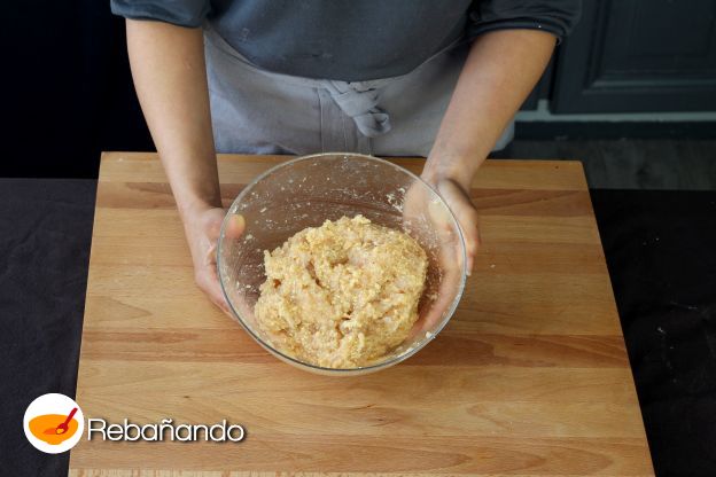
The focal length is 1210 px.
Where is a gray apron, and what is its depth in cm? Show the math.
Position in the image: (328, 107)
Edge pixels: (211, 102), (512, 125)
Span in the image = sqrt((512 - 211)**2 + (125 - 102)**2) = 302 px
Real span ~ 34.7 cm
Distance = focal length * real span / span in the image = 1210 * 34.7 / 302 = 139.0 cm
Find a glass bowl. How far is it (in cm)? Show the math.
Position in the image: (334, 201)
Edge pixels: (224, 224), (462, 249)
Span in the image = sqrt((462 - 224)**2 + (249 - 224)**2) = 239 px
Real span ~ 24.4 cm
Distance = focal length * real span / span in the image = 1210 * 24.4 / 239 = 123.5 cm
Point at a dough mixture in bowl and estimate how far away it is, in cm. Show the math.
Position in the image: (342, 291)
Edge pixels: (259, 326), (427, 259)
Span in the image = sqrt((427 - 259)**2 + (326 - 259)**2) = 181 px
Real span ~ 17.3 cm
Distance = focal length * real span / span in the image = 1210 * 17.3 / 181 = 115.7 cm
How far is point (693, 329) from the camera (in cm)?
134.9
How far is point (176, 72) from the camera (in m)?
1.246
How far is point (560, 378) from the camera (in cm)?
122.0
